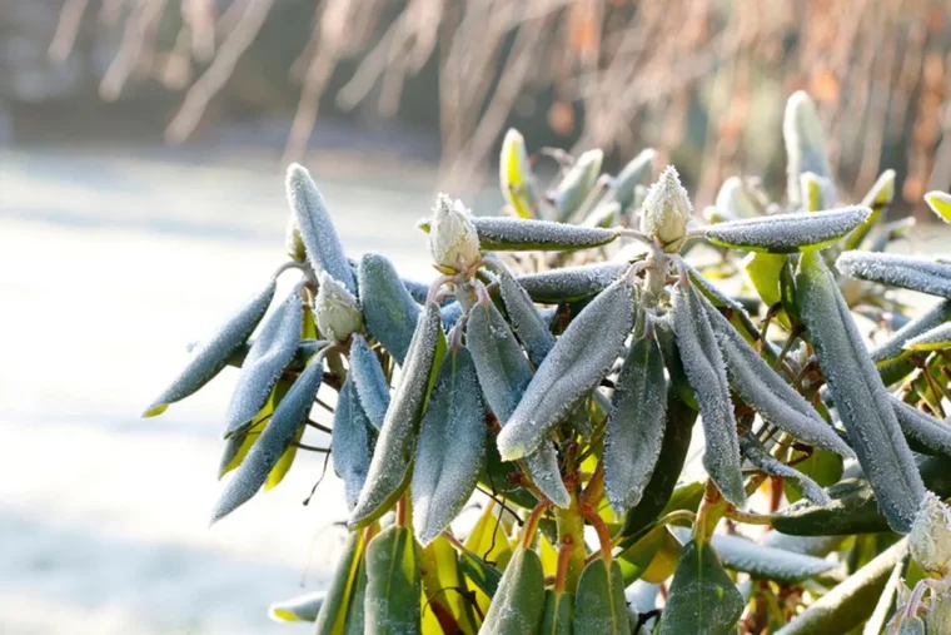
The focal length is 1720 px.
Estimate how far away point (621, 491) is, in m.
0.610
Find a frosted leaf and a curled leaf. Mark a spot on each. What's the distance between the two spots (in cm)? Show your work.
Frosted leaf: at (859, 393), depth ≈ 65.2 cm
Curled leaf: at (401, 422), depth ≈ 62.9 cm
Gap in the image plane ≈ 17.3 cm
Depth gap = 65.2 - 62.9 = 2.3 cm
Straight-line distance = √(gap in the image plane² + depth gap²) = √(17.3² + 2.3²) = 17.5 cm
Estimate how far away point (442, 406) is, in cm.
64.8
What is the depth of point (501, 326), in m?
0.642
